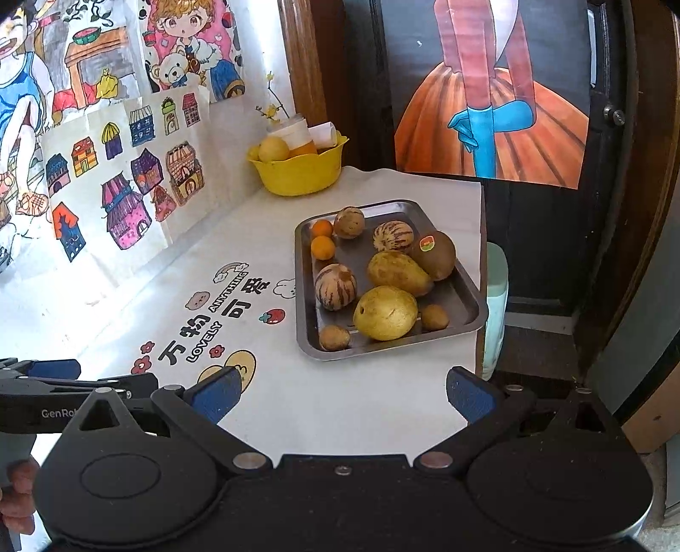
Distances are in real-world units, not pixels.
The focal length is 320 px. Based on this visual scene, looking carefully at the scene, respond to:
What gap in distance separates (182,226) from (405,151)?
66.1 cm

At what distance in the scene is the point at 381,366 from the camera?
0.972ft

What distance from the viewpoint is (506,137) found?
73.6 cm

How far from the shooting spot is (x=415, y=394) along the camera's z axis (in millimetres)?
268

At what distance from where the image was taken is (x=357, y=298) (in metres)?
0.374

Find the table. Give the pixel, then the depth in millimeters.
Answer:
[361, 408], 265 millimeters

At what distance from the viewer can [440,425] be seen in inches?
9.49

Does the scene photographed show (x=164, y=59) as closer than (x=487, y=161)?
Yes

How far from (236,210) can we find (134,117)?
0.989 ft

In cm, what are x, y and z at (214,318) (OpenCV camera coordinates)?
(-16.2, 3.2, 37.7)

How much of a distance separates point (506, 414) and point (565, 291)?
1.234 metres

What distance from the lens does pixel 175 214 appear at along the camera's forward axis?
0.476 meters

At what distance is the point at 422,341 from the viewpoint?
0.964 ft

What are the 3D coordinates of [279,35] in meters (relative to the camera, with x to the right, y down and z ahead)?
(-0.146, -0.583, 0.531)

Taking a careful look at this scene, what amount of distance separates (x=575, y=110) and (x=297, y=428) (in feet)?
3.261

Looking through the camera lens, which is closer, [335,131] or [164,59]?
[164,59]

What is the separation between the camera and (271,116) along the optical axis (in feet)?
1.938
